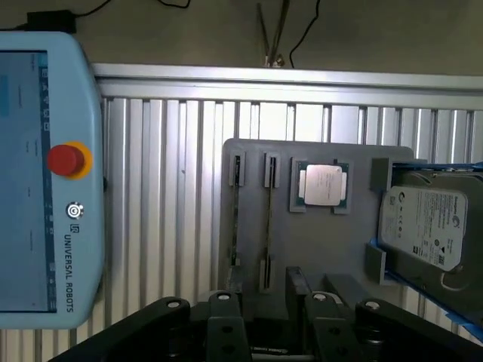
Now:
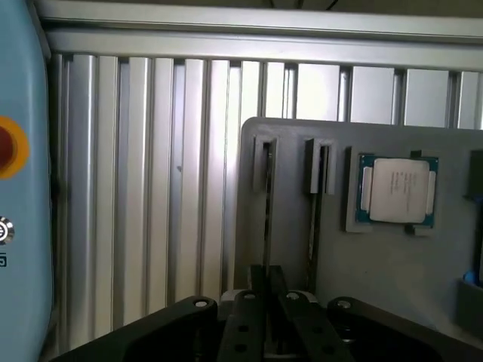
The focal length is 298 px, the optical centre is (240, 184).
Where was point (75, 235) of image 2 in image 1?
[115, 216]
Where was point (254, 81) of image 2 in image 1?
[231, 114]
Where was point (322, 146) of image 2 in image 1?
[271, 157]
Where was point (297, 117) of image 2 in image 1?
[259, 137]
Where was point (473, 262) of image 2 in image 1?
[375, 231]
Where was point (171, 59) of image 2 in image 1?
[177, 101]
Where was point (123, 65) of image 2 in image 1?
[145, 105]
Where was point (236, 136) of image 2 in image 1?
[220, 150]
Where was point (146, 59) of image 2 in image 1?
[160, 101]
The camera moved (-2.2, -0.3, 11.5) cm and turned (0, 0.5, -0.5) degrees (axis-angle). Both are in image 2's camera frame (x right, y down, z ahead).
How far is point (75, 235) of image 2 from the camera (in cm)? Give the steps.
In image 1: (115, 216)
Lens distortion: small
With the camera's turn undone = (115, 216) rotated by (0, -0.5, 0.5) degrees = (112, 215)
Disparity in x = 112 − 75 = 37 px
Pixels from centre = 112 − 240 = -128 px
Depth = (focal length × move right − pixels from centre × move ahead) / disparity = (298 × (-2.2) − (-128) × 11.5) / 37 = (-655.6 − (-1472)) / 37 = 816.4 / 37 = 22.1 cm
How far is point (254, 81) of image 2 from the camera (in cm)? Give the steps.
In image 1: (231, 114)
Lens distortion: small
With the camera's turn undone = (231, 114) rotated by (0, -0.5, 0.5) degrees = (229, 114)
Disparity in y = 114 − 81 = 33 px
Pixels from centre = 114 − 184 = -70 px
Depth = (focal length × move down − pixels from centre × move ahead) / disparity = (298 × (-0.3) − (-70) × 11.5) / 33 = (-89.4 − (-805)) / 33 = 715.6 / 33 = 21.7 cm
